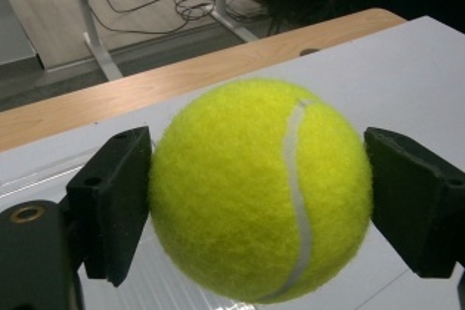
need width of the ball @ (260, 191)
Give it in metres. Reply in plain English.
The ball @ (260, 191) is roughly 0.066 metres across.
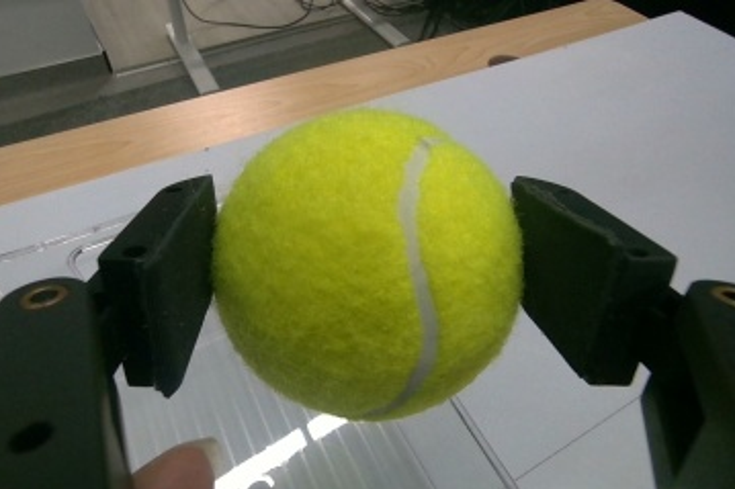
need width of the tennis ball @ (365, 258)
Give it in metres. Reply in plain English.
The tennis ball @ (365, 258) is roughly 0.068 metres across.
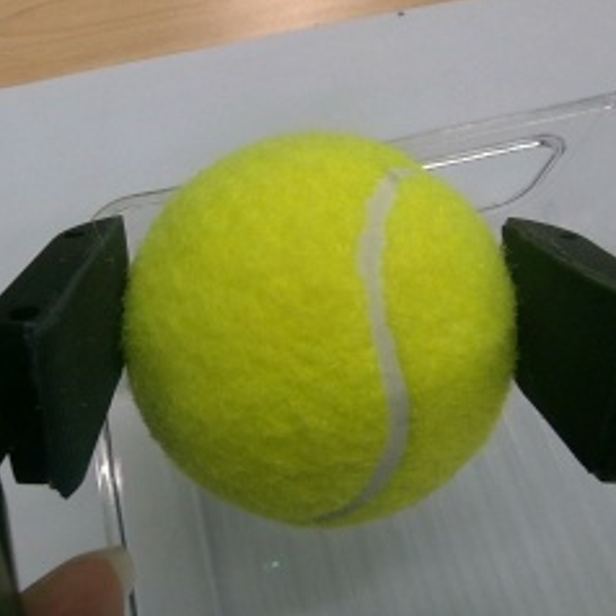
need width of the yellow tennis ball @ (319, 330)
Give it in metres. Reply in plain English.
The yellow tennis ball @ (319, 330) is roughly 0.067 metres across.
